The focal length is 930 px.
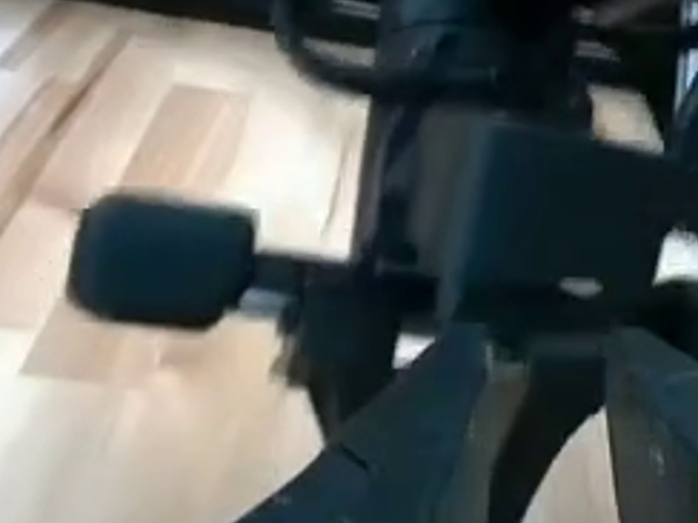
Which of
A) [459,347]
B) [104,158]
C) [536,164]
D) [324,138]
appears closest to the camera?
[459,347]

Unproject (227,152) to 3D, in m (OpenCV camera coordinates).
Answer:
(-0.056, -0.052, 0.448)

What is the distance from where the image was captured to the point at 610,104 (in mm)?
544

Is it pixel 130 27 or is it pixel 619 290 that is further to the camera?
pixel 130 27

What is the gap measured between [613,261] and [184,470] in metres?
0.170

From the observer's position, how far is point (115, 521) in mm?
284

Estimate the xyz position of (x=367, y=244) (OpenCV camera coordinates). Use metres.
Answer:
(0.005, -0.004, 0.225)

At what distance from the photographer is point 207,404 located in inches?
12.76

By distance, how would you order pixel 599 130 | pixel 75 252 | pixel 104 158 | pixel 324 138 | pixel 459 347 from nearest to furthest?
pixel 459 347 < pixel 75 252 < pixel 104 158 < pixel 324 138 < pixel 599 130

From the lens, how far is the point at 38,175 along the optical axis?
0.414 metres

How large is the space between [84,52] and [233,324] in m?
0.226

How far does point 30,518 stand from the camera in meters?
0.283

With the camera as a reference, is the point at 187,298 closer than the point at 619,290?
No

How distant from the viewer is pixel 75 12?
544 millimetres

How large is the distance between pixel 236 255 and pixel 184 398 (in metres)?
0.125

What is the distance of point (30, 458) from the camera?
0.299 meters

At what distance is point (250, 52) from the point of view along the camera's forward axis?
532 mm

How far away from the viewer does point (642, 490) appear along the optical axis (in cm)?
8.6

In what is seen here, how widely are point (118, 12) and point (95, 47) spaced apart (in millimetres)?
49

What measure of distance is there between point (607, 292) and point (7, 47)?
0.406 meters

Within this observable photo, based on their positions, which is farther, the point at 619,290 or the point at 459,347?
the point at 619,290

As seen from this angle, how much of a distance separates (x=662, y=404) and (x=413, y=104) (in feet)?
0.508

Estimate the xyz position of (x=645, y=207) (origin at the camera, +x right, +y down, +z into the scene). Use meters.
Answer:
(0.060, -0.011, 0.182)
